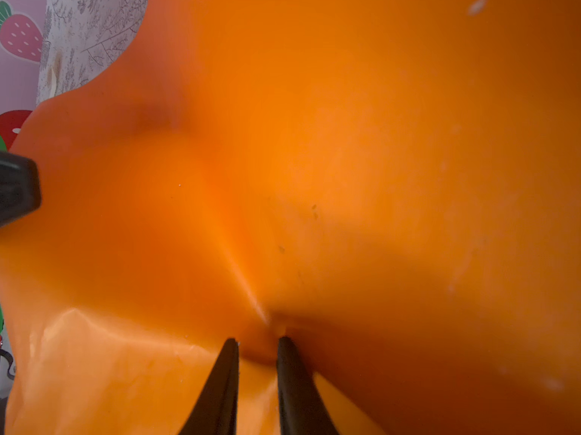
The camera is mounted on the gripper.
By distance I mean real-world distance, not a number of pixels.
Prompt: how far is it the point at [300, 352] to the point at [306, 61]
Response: approx 88 mm

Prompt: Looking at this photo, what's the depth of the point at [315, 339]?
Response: That's 92 mm.

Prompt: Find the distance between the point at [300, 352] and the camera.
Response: It's 95 mm away.

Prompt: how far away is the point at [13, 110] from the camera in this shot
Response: Looks like 388 mm.

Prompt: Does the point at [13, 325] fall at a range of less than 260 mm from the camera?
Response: Yes

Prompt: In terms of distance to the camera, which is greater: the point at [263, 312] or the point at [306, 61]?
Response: The point at [263, 312], I'd say.

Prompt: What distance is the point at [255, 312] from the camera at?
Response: 103 mm from the camera.

